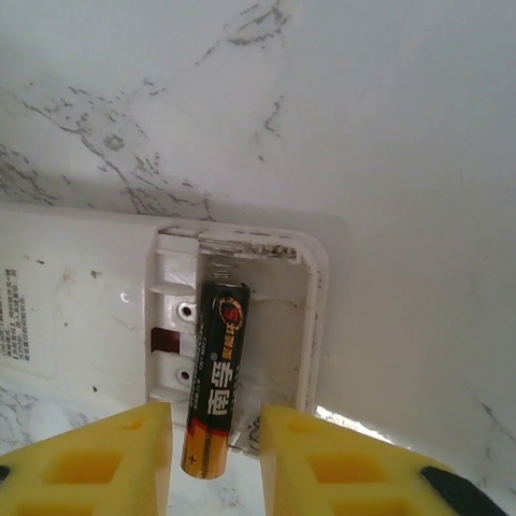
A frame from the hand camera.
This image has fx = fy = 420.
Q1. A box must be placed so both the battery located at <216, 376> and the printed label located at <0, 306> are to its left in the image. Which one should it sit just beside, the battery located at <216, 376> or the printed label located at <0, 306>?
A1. the battery

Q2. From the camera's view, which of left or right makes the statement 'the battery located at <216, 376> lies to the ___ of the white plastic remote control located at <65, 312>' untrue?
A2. left

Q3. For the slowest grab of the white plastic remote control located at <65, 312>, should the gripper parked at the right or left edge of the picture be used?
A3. right

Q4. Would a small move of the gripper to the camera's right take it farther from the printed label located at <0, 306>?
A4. yes

